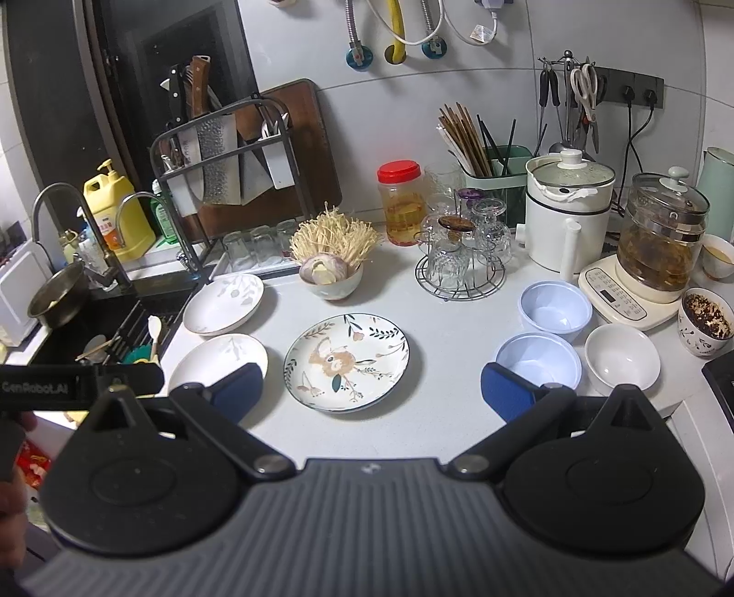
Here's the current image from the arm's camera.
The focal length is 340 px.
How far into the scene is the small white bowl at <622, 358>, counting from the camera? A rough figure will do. Approximately 388 mm
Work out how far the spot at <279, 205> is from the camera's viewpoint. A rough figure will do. Approximately 719 mm
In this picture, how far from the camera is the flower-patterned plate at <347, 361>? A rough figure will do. Approximately 496 mm
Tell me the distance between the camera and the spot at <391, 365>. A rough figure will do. Approximately 474 mm
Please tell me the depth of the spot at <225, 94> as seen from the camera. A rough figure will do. Approximately 670 mm
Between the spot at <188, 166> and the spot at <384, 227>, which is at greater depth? The spot at <384, 227>
